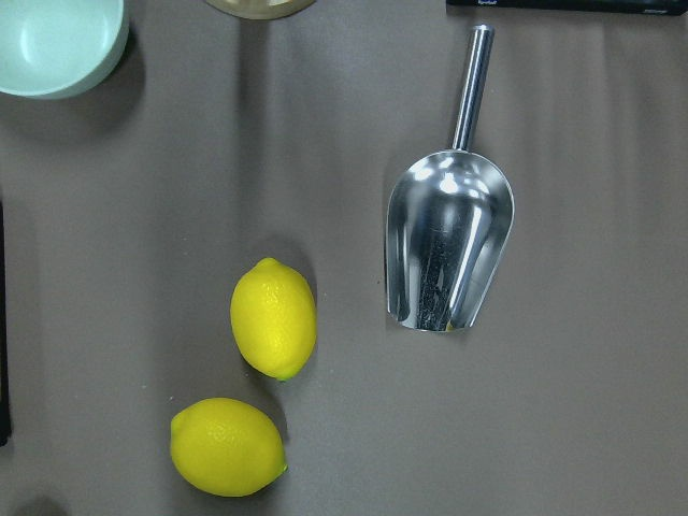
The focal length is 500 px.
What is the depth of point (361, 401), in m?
0.417
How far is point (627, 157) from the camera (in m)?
0.425
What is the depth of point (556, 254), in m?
0.423
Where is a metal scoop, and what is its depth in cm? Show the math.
Pixel: (449, 212)
Opposite edges: (412, 164), (511, 197)
Size in pixels = sqrt((511 - 412)^2 + (197 - 164)^2) = 104 px
True size ≈ 8.0 cm
Distance = focal length * true size / size in pixels = 500 * 8.0 / 104 = 38.5 cm
